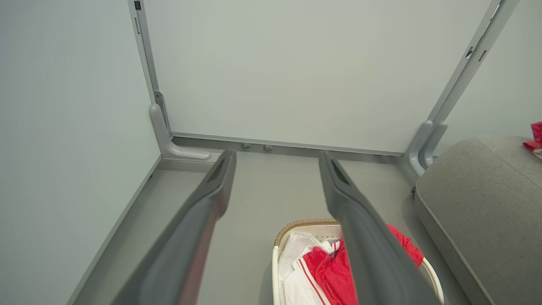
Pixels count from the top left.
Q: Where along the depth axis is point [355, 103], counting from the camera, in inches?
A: 28.2 in
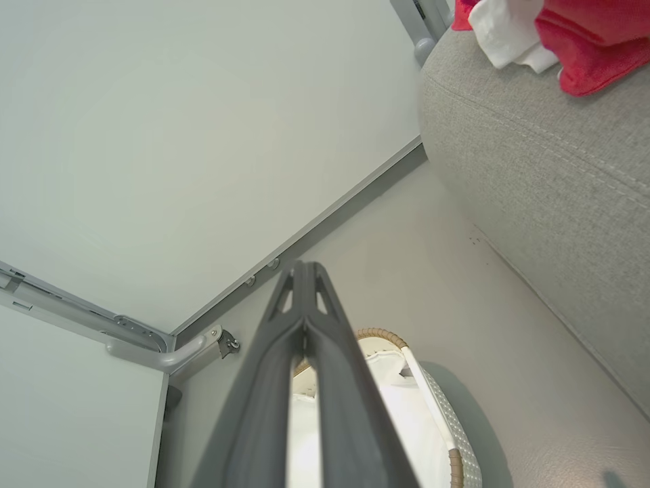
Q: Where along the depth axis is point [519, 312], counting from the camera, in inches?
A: 19.9 in
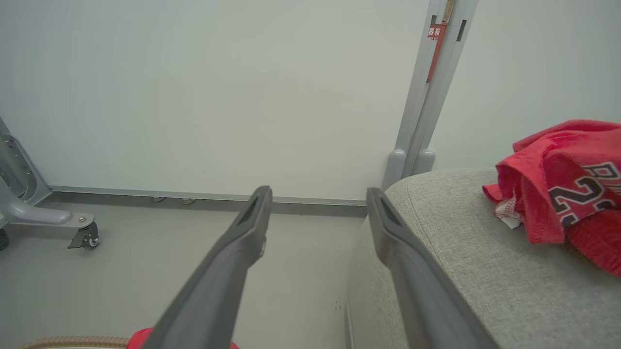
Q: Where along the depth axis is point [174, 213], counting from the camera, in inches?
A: 27.6 in
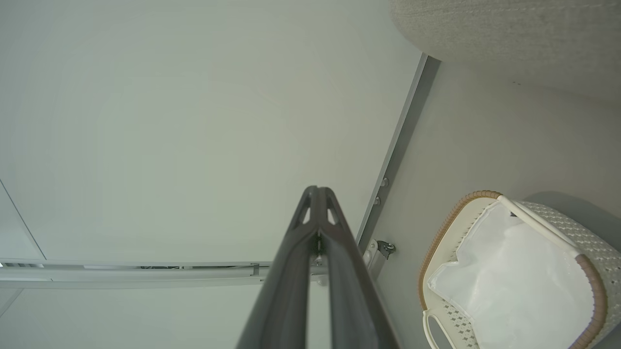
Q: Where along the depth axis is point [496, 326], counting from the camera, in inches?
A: 16.4 in
